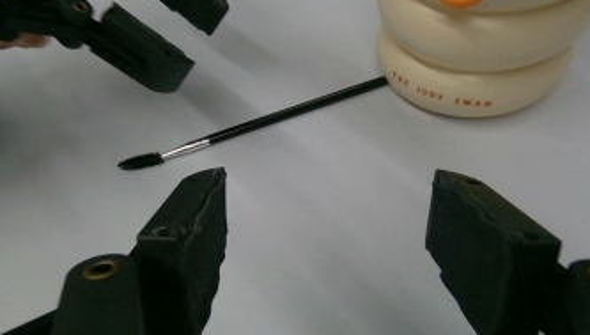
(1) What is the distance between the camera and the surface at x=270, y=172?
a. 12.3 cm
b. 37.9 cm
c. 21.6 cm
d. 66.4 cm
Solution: c
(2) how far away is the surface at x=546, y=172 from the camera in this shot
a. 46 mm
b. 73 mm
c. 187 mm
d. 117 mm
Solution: c
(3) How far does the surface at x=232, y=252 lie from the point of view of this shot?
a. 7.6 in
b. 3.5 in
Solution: a
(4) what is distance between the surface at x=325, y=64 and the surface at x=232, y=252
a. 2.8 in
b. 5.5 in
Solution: b
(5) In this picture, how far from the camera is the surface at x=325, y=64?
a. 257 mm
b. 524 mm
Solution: a
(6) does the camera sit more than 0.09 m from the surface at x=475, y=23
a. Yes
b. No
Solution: a
